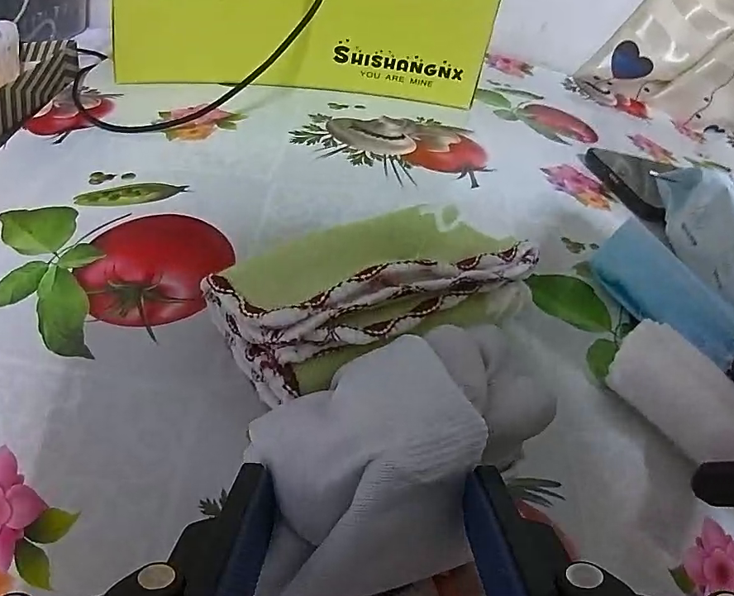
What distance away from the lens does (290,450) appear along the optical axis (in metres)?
0.109

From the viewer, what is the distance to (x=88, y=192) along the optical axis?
0.730ft

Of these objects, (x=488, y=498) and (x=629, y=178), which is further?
(x=629, y=178)

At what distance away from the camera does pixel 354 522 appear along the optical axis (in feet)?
0.319

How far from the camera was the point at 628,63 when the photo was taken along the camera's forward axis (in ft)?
1.523

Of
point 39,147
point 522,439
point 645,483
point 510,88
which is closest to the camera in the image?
point 522,439

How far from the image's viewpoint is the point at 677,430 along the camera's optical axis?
16.0 centimetres

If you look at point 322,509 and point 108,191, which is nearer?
point 322,509

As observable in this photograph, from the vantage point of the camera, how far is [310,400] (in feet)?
0.399

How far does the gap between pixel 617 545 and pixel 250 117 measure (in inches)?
11.58

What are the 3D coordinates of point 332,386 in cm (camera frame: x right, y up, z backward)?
(-0.9, -2.2, -12.6)

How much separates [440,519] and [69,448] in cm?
11.1

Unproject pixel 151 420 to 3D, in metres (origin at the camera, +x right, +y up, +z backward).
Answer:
(-0.067, -0.037, -0.144)

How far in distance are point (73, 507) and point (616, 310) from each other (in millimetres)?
234

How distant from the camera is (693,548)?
136mm

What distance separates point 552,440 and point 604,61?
486 millimetres

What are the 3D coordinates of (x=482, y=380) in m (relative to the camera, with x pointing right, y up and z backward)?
(0.030, -0.021, -0.128)

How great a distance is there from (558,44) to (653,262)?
39.2 cm

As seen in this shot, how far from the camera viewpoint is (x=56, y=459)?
12.8 cm

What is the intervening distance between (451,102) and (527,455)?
0.287 meters

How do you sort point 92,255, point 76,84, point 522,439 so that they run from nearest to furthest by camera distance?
point 522,439 → point 92,255 → point 76,84

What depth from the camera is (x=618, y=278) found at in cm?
21.5

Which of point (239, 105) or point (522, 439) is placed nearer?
point (522, 439)
